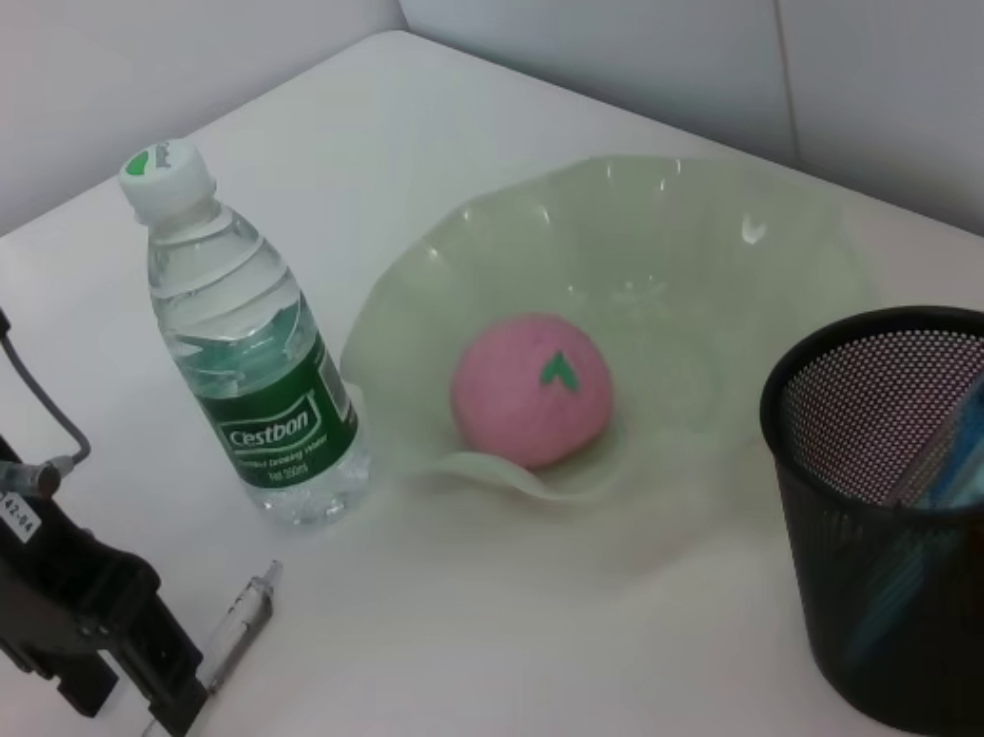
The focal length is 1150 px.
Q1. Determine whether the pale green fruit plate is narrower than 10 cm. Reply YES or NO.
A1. NO.

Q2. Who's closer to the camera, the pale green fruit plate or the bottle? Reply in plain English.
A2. Weighing the pale green fruit plate against the bottle for camera distance, the nearer is the bottle.

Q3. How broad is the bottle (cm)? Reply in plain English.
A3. To grasp the bottle, the gripper must open about 5.7 cm.

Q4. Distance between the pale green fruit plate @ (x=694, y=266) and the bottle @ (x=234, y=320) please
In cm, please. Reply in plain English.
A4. The estimated distance from the bottle @ (x=234, y=320) to the pale green fruit plate @ (x=694, y=266) is 22.1 cm.

